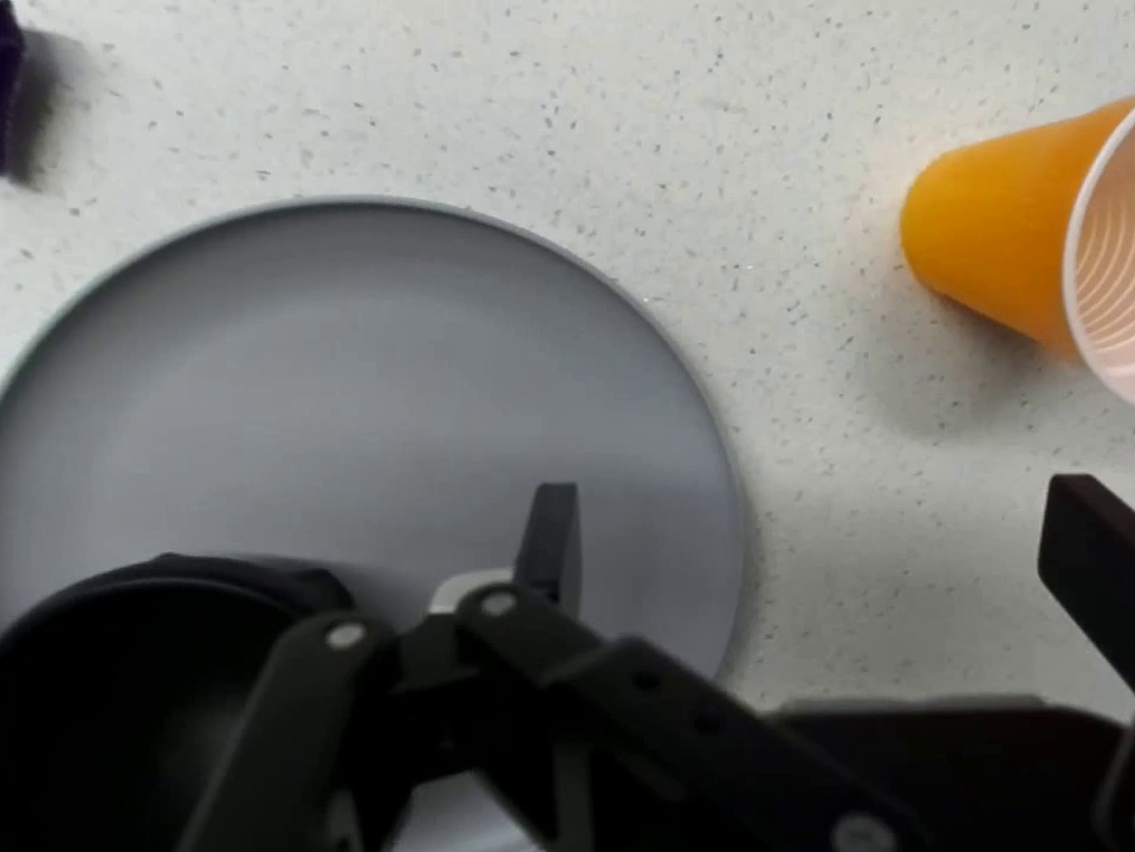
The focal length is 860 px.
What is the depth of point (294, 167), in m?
0.280
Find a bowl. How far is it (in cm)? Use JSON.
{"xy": [110, 709], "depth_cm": 26.0}
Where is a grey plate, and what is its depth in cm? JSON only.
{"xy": [358, 355], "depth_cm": 29.8}
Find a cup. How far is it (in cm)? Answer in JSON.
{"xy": [997, 212], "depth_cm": 25.0}
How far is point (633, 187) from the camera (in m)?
0.304
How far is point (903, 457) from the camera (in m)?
0.355
